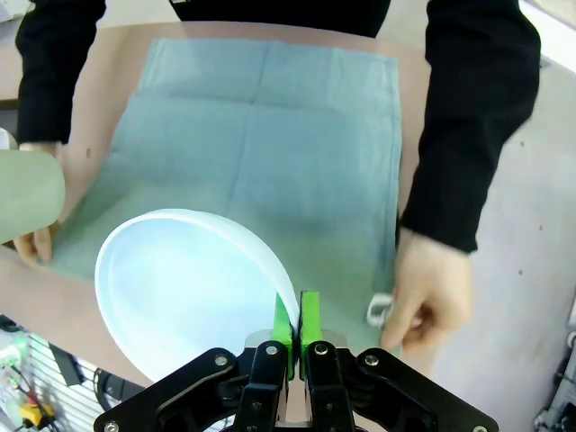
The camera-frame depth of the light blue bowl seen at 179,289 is 15.9 cm.
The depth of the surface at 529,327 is 124.9 cm.
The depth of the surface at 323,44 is 42.6 cm.
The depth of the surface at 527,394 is 124.1 cm.
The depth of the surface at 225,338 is 16.5 cm.
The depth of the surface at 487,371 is 126.8 cm.
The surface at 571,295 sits 122.6 cm from the camera.
